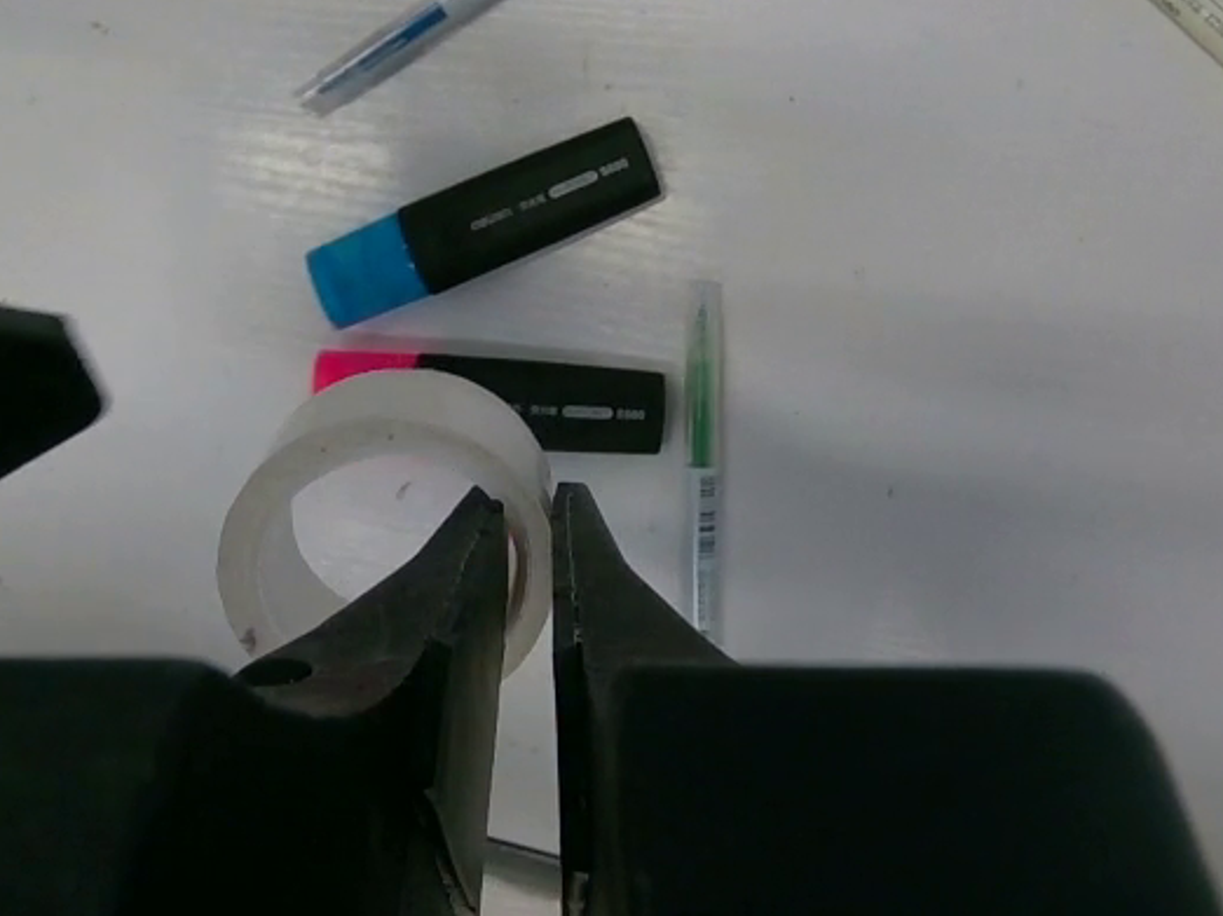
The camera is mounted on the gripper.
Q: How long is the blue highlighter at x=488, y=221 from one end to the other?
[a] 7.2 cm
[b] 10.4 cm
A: [b] 10.4 cm
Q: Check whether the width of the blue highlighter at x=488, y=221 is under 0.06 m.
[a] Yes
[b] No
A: [a] Yes
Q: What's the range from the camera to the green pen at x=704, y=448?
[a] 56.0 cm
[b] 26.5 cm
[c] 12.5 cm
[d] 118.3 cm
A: [b] 26.5 cm
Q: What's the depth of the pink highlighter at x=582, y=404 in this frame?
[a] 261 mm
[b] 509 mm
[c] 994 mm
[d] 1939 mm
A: [a] 261 mm
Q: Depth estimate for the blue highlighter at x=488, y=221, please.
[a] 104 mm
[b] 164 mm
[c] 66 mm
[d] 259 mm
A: [d] 259 mm
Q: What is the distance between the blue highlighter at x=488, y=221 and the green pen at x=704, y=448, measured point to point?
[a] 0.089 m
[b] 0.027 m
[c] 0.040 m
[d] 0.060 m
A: [a] 0.089 m
